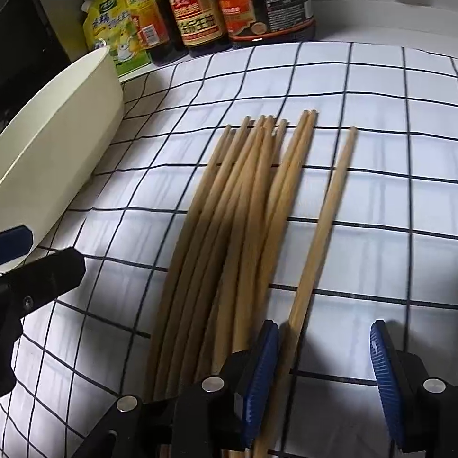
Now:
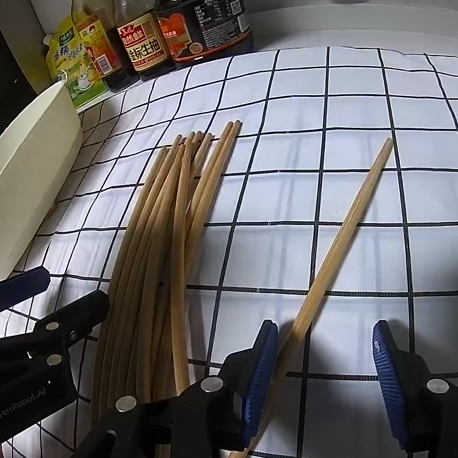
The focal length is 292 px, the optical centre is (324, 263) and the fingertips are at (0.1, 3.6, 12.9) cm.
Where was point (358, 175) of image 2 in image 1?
[446, 186]
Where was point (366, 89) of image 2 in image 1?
[444, 98]
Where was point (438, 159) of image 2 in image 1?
out of view
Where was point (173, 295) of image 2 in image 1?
[242, 292]
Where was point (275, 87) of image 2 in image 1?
[353, 81]
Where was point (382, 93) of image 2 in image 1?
out of view
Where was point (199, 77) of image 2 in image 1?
[264, 59]
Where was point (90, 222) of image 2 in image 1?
[138, 201]
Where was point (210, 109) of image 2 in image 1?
[279, 93]
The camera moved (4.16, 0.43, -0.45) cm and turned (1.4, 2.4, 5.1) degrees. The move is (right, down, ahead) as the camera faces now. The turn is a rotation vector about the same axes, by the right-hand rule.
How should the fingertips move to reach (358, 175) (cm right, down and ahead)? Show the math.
Same point in image 1: (446, 186)
Lens distortion: too large to triangulate
Depth ≈ 16.7 cm
Right of the camera ≈ 2.0 cm
Down from the camera ≈ -5.2 cm
From the fingertips = (right, down, depth) − fingertips = (2.0, -5.2, 16.7) − (0.1, 3.6, 12.9) = (1.9, -8.8, 3.8) cm
Between the fingers? no
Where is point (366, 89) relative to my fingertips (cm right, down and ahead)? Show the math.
Same point in image 1: (444, 98)
Lens distortion: too large to triangulate
Depth ≈ 19.8 cm
Right of the camera ≈ 3.2 cm
Down from the camera ≈ -13.6 cm
From the fingertips = (right, down, depth) − fingertips = (3.2, -13.6, 19.8) − (0.1, 3.6, 12.9) = (3.1, -17.2, 6.9) cm
Between the fingers? no
